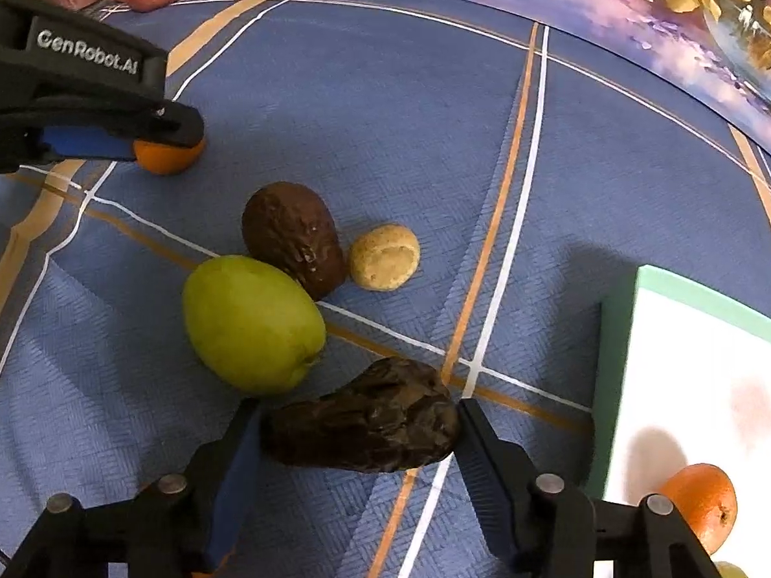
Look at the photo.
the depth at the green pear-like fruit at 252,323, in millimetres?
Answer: 110 mm, roughly.
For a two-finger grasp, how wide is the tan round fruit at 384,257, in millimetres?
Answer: About 24 mm, judging by the image.
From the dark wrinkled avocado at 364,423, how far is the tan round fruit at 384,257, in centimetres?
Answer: Close to 6.0 cm.
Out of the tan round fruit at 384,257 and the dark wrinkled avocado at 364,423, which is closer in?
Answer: I'd say the dark wrinkled avocado.
